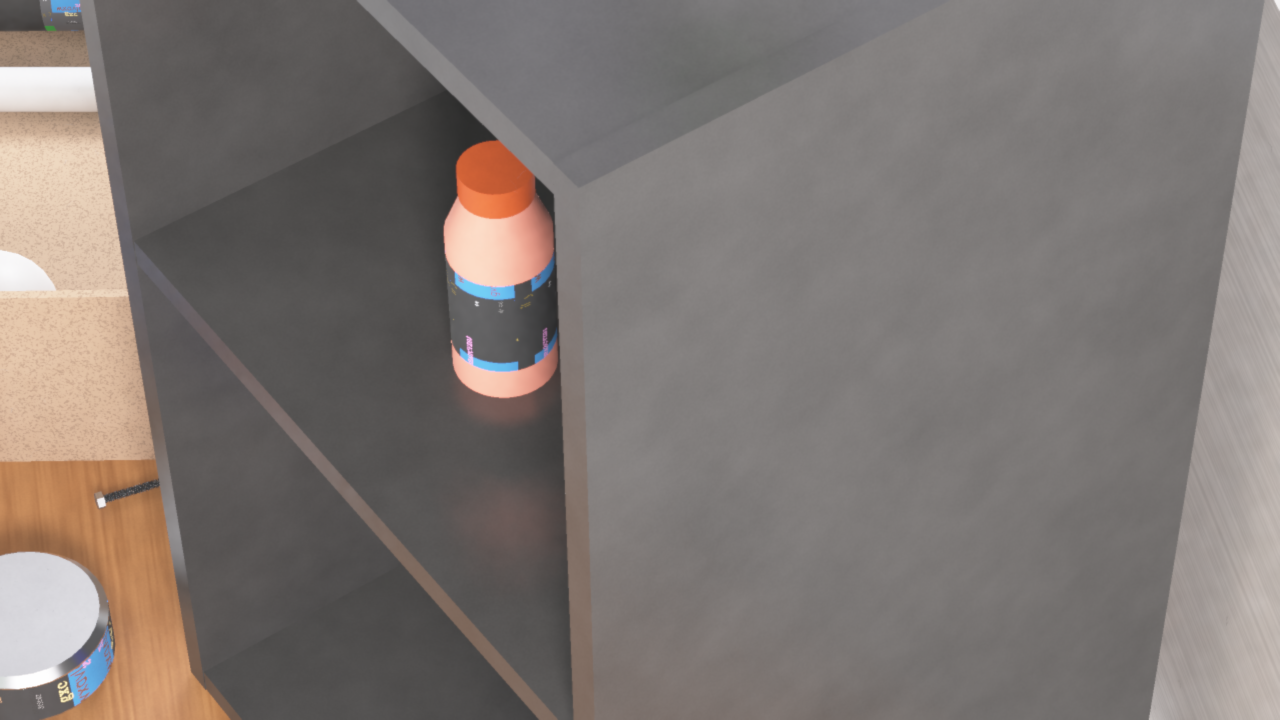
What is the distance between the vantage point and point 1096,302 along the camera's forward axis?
1293mm

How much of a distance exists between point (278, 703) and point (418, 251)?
0.999ft

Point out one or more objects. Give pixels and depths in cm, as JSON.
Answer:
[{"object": "bolt", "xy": [124, 493], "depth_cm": 176.8}]

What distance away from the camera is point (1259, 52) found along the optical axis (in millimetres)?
1394

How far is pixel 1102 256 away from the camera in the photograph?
127.6 cm

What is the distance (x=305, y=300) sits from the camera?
1.440m

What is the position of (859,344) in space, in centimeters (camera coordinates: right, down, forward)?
(7.6, -0.5, 121.2)

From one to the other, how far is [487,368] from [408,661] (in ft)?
1.075

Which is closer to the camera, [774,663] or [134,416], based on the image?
[774,663]

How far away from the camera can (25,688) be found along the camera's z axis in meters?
1.652

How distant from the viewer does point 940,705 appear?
141.3 cm

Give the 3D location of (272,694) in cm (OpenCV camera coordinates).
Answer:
(-17.6, 16.0, 166.9)

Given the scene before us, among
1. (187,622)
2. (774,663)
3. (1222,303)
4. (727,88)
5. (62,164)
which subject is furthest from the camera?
(62,164)

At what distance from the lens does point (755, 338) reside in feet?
3.842

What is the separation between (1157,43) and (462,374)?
33.7cm

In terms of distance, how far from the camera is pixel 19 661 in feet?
5.436

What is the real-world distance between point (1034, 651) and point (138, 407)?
537 millimetres

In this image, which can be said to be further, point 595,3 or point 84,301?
point 84,301
